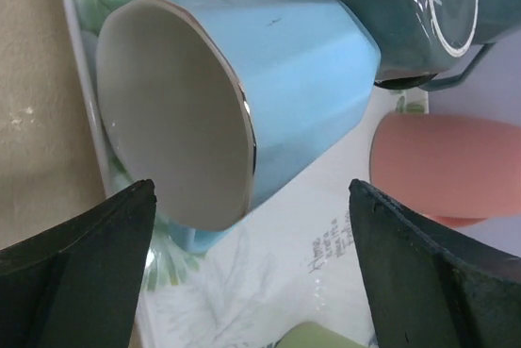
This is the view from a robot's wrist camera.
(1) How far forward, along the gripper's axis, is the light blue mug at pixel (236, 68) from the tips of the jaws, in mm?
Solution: about 10 mm
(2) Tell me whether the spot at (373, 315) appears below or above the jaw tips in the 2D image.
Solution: below
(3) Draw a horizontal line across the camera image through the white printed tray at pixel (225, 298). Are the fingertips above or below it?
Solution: above
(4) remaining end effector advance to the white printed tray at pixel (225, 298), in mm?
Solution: about 7 mm
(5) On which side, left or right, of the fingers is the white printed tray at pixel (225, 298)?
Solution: left
